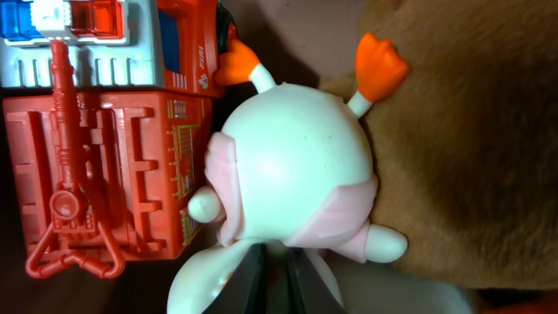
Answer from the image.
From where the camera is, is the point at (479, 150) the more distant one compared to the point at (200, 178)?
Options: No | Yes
No
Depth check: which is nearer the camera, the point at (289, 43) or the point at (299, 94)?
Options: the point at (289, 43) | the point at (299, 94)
the point at (299, 94)
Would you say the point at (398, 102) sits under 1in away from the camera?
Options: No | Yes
No
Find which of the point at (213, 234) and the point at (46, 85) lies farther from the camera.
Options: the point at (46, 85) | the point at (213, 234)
the point at (213, 234)
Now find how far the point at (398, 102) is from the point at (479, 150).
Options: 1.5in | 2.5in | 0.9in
0.9in
